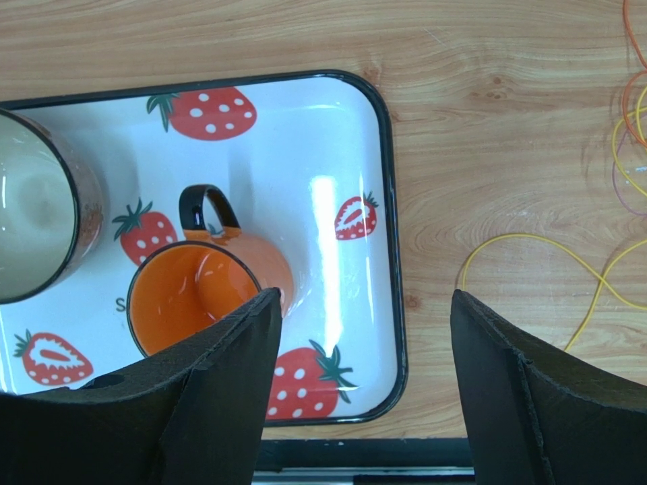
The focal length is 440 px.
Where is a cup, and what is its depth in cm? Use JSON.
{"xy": [15, 189], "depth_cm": 32.8}
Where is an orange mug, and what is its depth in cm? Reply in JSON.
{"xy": [210, 270], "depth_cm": 33.7}
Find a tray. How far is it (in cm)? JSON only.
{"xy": [294, 157], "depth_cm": 33.1}
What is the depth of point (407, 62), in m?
0.32
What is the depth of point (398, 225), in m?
0.34
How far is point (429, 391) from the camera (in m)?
0.35
